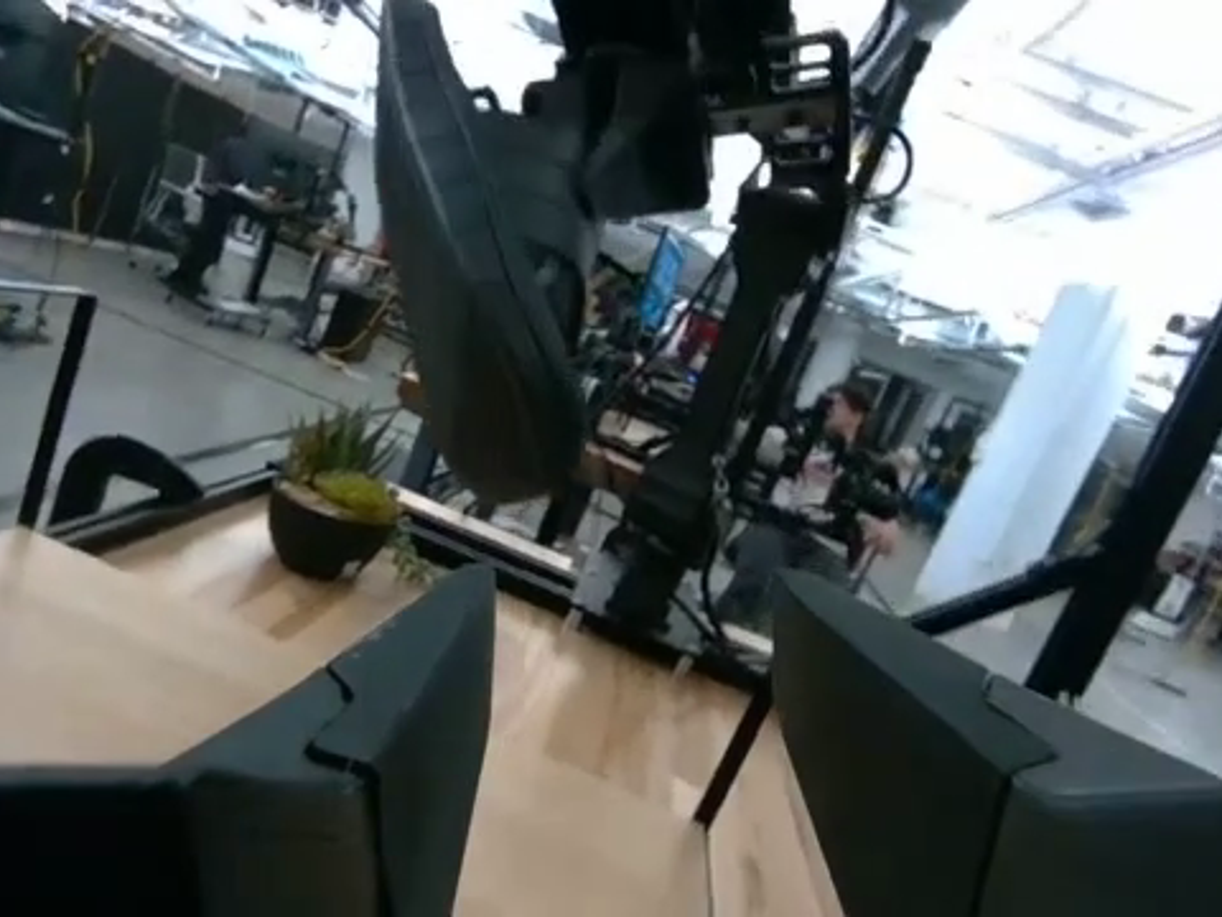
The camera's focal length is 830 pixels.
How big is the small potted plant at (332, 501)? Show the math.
Actual span ≈ 13.3 cm
Opposite edges: (320, 417), (343, 573)
Span in pixels = √((343 - 320)² + (573 - 417)²) = 158 px
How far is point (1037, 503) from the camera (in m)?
3.937
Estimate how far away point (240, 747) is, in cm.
6.1
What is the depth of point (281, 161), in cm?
471.6
